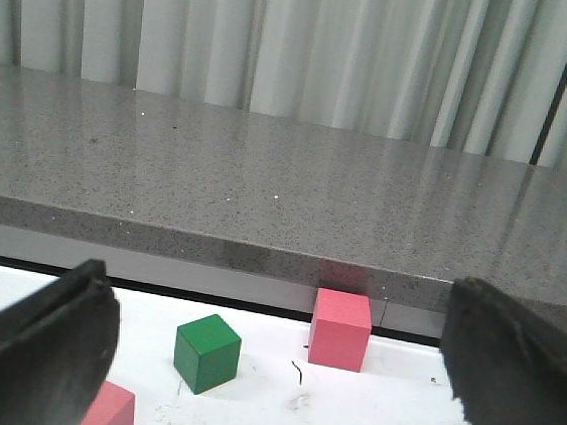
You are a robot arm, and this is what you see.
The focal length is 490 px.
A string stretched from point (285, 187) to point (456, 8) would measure 0.629 meters.
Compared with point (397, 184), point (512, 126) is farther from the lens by 0.276 meters.
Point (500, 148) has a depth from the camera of 1.168 meters.
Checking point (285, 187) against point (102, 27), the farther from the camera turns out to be point (102, 27).
